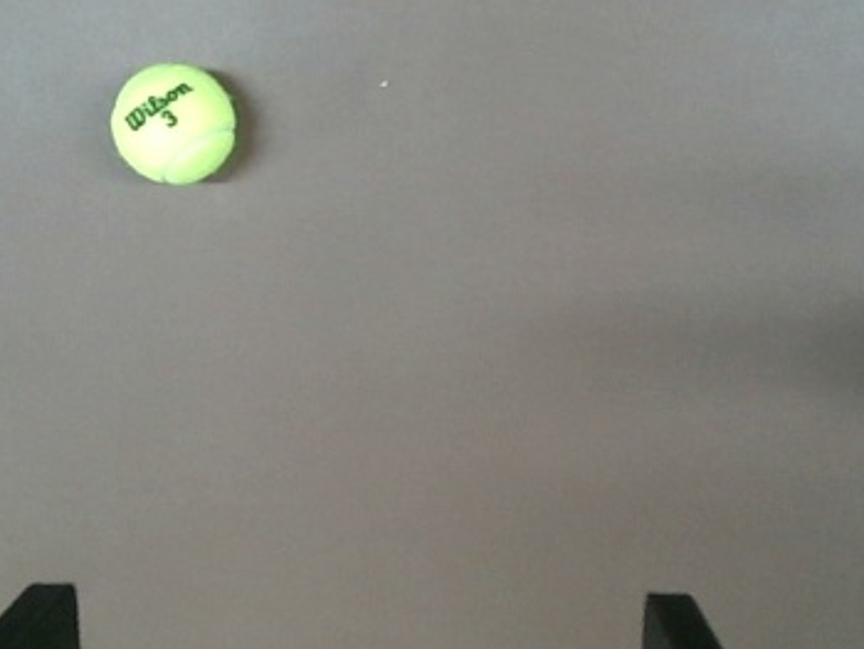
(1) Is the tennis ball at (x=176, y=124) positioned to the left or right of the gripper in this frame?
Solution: left
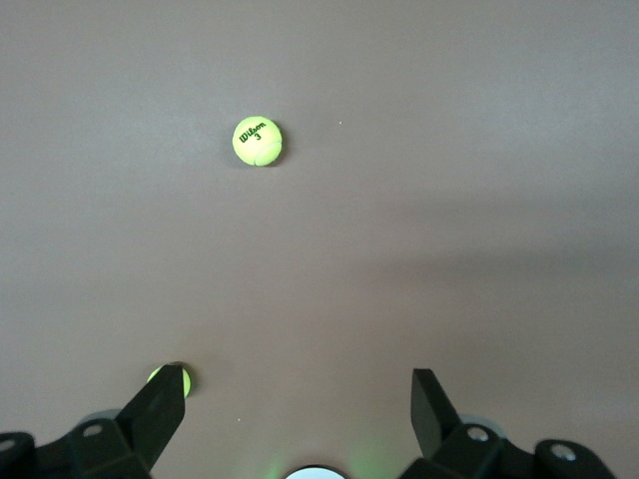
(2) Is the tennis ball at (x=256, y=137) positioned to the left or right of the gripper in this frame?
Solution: left
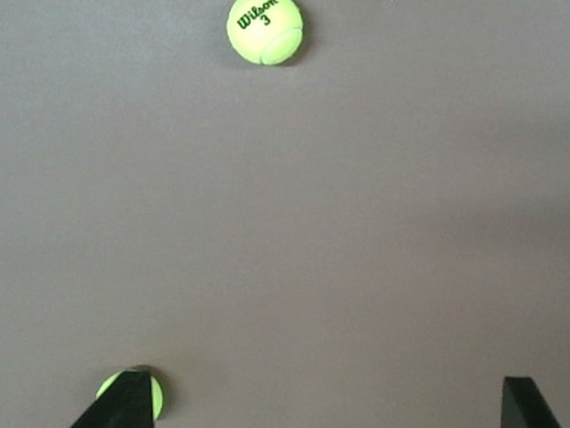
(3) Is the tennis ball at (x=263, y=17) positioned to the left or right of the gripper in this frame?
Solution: left
